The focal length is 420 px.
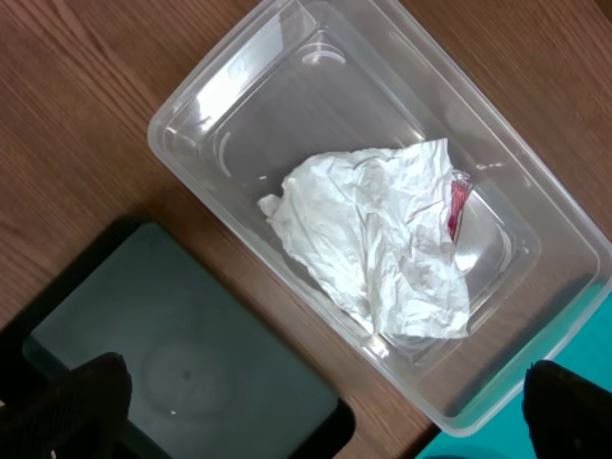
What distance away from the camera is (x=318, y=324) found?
0.39 m

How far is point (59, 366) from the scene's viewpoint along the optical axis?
37.8 centimetres

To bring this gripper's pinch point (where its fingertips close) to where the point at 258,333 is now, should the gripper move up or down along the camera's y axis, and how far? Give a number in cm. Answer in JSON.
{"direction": "down", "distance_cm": 6.2}

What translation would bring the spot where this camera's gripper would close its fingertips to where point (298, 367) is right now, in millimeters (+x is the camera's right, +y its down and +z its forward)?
(-11, 96, 294)

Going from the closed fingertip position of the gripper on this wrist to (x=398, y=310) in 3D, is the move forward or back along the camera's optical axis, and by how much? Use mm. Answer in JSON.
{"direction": "forward", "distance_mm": 226}

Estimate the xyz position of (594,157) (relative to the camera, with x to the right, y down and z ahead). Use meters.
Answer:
(0.290, -0.072, 0.397)

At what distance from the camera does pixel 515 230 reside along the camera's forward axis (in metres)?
0.39

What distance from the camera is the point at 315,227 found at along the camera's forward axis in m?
0.33

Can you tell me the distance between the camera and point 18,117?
36.4cm

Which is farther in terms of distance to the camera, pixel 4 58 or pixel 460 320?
pixel 4 58

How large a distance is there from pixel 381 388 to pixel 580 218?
0.763 ft

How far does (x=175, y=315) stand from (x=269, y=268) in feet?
0.31

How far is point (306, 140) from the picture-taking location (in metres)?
0.38

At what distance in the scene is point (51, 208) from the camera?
370mm

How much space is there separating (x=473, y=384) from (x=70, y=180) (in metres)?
0.42

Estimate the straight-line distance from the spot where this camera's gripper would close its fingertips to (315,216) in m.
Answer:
0.24

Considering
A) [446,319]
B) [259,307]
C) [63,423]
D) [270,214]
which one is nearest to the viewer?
[63,423]

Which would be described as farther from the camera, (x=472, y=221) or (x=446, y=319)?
(x=472, y=221)

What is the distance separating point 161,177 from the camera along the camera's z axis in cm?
37.3

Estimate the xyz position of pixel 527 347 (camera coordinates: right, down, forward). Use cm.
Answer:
(21.8, 11.6, 39.4)

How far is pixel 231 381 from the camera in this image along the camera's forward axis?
38.7 cm

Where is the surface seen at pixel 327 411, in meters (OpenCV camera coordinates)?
(0.020, 0.173, 0.393)

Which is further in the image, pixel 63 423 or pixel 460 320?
pixel 460 320

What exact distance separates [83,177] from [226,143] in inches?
4.98

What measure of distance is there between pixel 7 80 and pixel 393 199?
340 mm

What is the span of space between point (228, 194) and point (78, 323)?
17.6 cm

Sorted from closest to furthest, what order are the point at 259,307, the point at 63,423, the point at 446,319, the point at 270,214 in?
the point at 63,423, the point at 446,319, the point at 270,214, the point at 259,307
